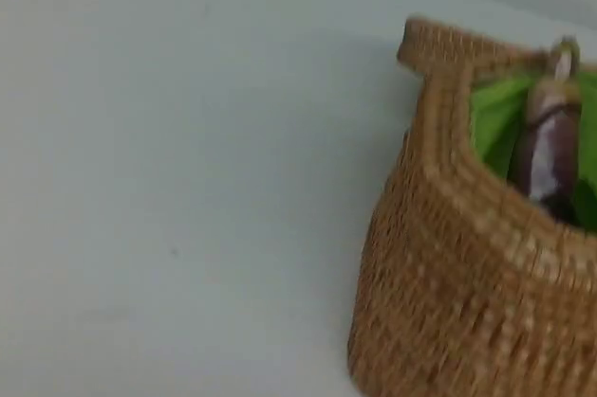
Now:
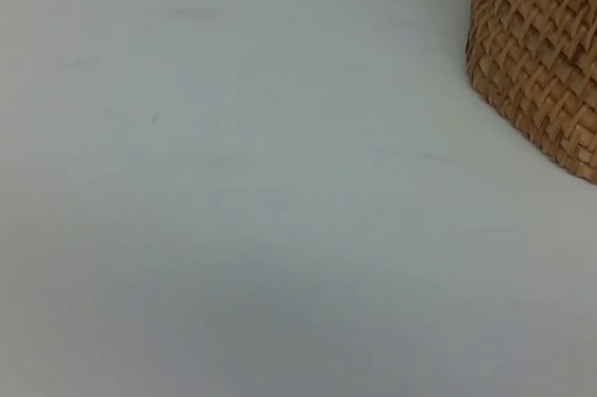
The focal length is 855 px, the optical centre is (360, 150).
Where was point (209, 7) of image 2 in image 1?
[127, 300]
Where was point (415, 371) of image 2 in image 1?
out of view
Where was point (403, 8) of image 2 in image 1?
[299, 295]
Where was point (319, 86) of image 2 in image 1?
[218, 382]
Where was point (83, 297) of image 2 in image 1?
out of view
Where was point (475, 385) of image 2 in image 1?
out of view
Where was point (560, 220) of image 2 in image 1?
out of view
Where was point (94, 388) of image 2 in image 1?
out of view
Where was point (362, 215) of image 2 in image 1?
out of view
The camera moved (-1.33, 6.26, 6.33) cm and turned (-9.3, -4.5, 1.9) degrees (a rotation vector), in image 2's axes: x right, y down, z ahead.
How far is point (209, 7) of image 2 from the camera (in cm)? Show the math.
Match in image 1: (127, 300)
Lens distortion: small
With the camera's turn undone = (127, 300) rotated by (9.3, 4.5, -1.9) degrees = (204, 165)
Shift in y = 165 - 7 = 158 px
Pixels from centre = 165 - 150 = 15 px
Depth = (focal length * move down - pixels from centre * move ahead) / shift = (855 * 6.26 - 15 * 6.33) / 158 = (5352.3 - 94.95) / 158 = 5257.35 / 158 = 33.3 cm
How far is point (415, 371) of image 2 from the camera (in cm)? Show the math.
Match in image 1: out of view, so can't triangulate
Depth by eye: about 23.5 cm
